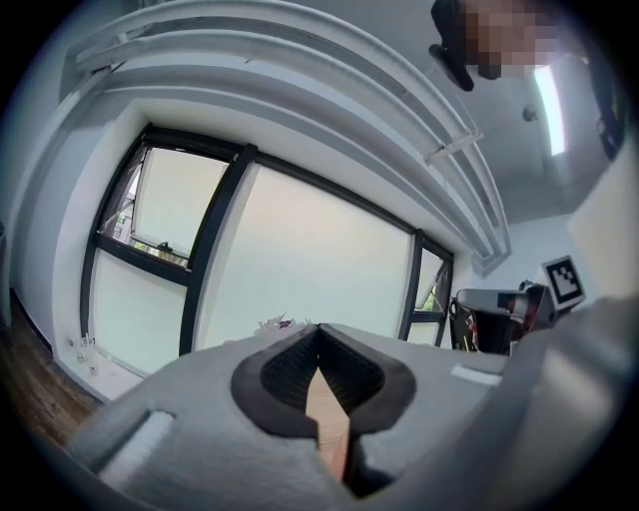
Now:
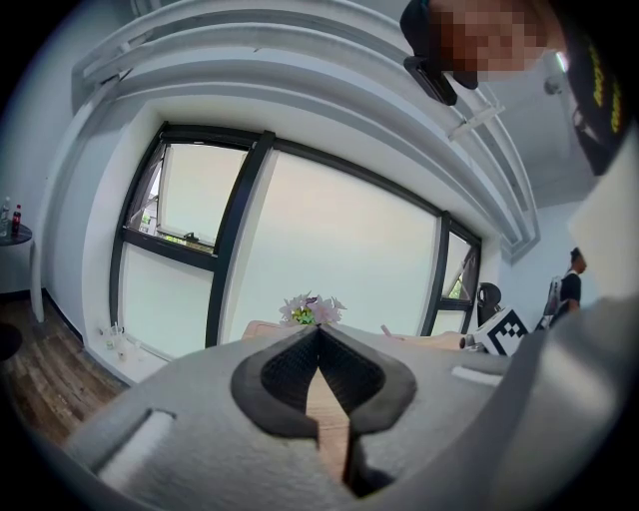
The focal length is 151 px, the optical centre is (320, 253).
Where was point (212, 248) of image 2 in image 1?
[186, 259]
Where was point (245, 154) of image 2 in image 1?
[225, 165]
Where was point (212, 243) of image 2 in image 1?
[186, 254]
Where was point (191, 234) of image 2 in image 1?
[165, 243]
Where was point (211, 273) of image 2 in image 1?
[184, 288]
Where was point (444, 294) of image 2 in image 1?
[418, 307]
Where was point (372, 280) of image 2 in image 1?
[348, 296]
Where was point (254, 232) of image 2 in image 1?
[230, 246]
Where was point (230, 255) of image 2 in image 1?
[204, 270]
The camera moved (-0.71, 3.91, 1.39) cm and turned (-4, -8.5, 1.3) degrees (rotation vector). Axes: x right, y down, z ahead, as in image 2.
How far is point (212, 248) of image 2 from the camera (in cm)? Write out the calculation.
Same point in image 1: (186, 259)
Lens distortion: too large to triangulate
Depth by eye ≈ 78.7 cm
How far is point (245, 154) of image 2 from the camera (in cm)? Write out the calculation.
Same point in image 1: (225, 165)
Lens distortion: too large to triangulate
Depth by eye ≈ 82.1 cm
